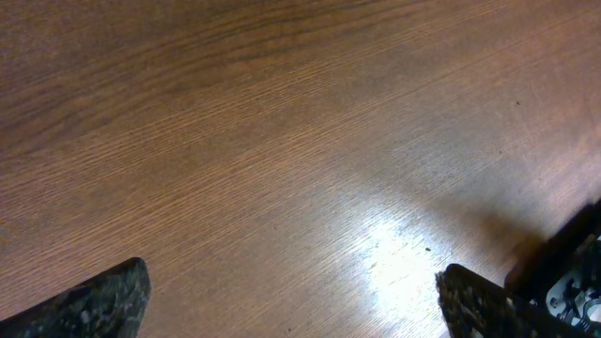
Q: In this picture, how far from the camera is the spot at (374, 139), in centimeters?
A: 27
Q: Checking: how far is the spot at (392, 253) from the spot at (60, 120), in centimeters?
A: 27
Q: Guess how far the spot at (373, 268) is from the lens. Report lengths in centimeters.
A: 27
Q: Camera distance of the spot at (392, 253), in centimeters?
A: 28
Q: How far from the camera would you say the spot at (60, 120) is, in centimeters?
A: 18
